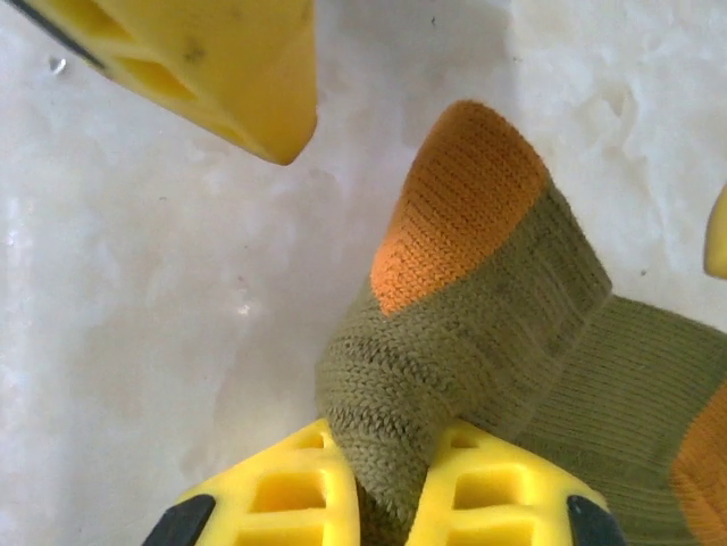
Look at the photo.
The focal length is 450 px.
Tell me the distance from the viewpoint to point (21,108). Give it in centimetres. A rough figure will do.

~10 centimetres

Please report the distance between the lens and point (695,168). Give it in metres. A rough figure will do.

~0.16 metres

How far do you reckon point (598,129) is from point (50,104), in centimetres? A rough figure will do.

~16 centimetres

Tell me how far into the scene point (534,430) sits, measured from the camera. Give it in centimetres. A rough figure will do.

~12 centimetres

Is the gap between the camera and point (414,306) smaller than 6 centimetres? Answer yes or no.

no

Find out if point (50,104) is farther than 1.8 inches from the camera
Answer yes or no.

yes

